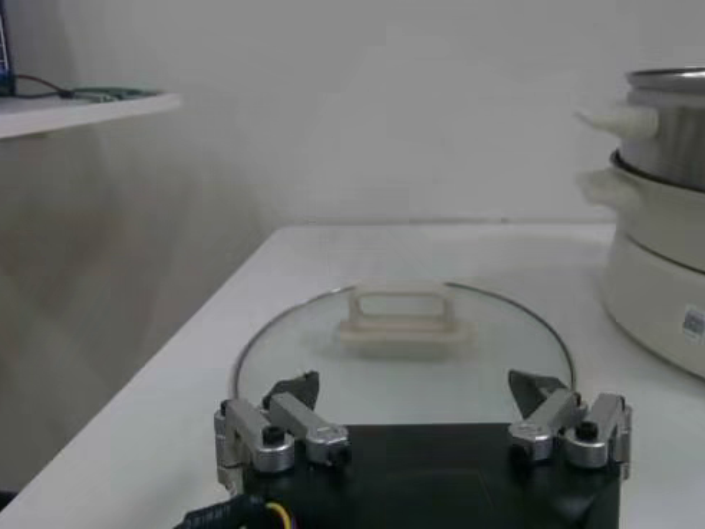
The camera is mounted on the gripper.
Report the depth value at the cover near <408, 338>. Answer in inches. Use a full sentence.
Measured from the camera, the cover near <408, 338> is 15.5 in away.
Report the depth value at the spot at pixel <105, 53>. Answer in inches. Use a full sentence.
Measured from the camera, the spot at pixel <105, 53> is 29.4 in away.
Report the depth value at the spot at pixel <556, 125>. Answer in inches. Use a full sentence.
Measured from the camera, the spot at pixel <556, 125> is 25.9 in away.
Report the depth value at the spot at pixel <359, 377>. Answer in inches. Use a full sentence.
Measured from the camera, the spot at pixel <359, 377> is 15.3 in away.
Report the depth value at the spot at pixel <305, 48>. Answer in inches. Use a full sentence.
Measured from the camera, the spot at pixel <305, 48> is 27.0 in away.
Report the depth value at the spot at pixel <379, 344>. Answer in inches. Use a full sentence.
Measured from the camera, the spot at pixel <379, 344> is 16.9 in away.
